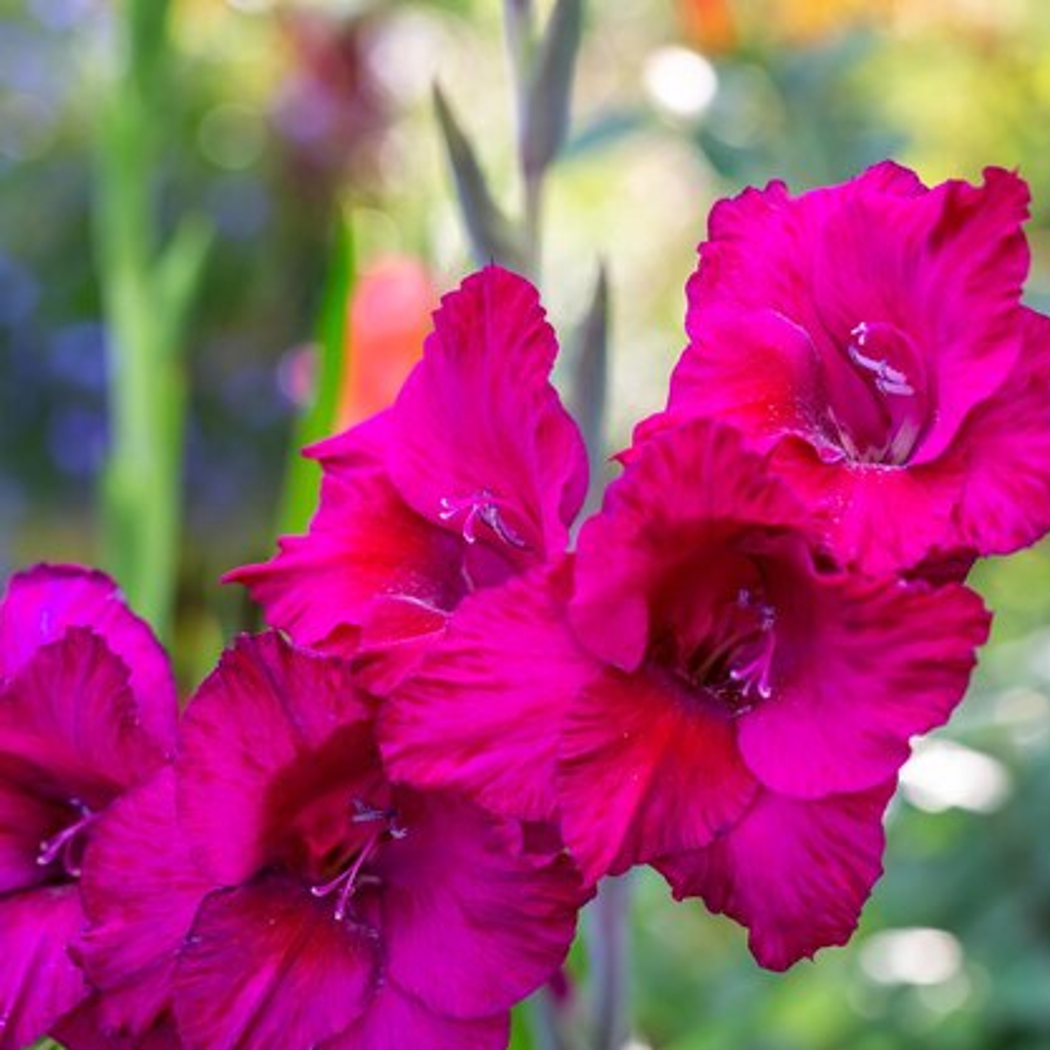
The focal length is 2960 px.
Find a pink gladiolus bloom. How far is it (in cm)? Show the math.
Pixel: (698, 693)
Edges: (426, 663), (945, 718)
Size in the image = √((945 - 426)² + (718 - 663)²) = 522 px
True size ≈ 8.6 cm
Depth = focal length × true size / size in the image = 2960 × 8.6 / 522 = 48.8 cm
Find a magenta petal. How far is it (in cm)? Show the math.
Pixel: (877, 275)
Edges: (701, 263), (1021, 285)
Size in the image = √((1021 - 701)² + (285 - 263)²) = 321 px
True size ≈ 5.6 cm
Depth = focal length × true size / size in the image = 2960 × 5.6 / 321 = 51.6 cm
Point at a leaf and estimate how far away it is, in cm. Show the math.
Pixel: (326, 381)
Edges: (293, 532), (348, 222)
Size in the image = √((348 - 293)² + (532 - 222)²) = 315 px
True size ≈ 7.9 cm
Depth = focal length × true size / size in the image = 2960 × 7.9 / 315 = 74.2 cm
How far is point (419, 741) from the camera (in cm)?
48.6
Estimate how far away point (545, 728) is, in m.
0.49
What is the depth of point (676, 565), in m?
0.49
